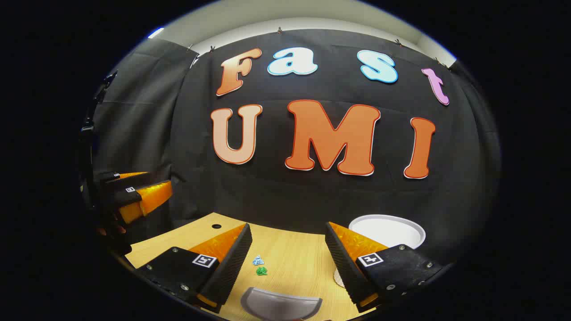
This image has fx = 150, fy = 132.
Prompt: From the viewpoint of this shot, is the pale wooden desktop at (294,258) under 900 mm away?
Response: Yep

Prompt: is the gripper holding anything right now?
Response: no, its jaws are open and there's nothing between them.

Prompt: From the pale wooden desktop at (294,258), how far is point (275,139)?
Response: 523 mm or so.

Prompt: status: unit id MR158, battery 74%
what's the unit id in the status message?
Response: the unit id is MR158.

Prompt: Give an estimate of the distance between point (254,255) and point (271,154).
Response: ~461 mm

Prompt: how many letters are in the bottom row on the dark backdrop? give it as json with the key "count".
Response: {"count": 3}

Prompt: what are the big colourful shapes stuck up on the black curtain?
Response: they're cut-out letters.

